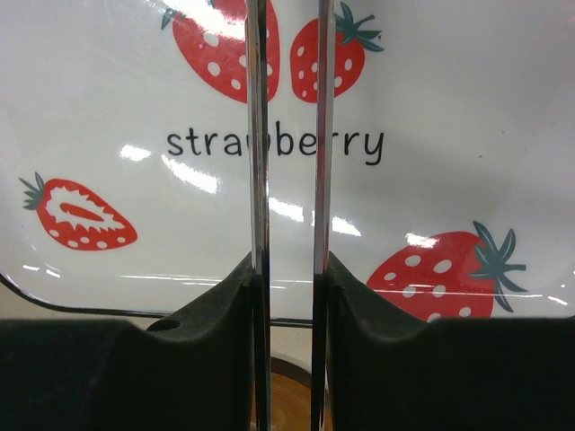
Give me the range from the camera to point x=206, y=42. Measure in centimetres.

15.6

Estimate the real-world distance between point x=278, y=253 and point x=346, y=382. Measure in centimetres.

13.3

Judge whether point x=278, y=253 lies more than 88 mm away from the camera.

Yep.

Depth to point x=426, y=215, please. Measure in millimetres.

181

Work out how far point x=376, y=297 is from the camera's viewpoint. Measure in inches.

3.7

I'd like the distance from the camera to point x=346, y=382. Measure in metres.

0.070

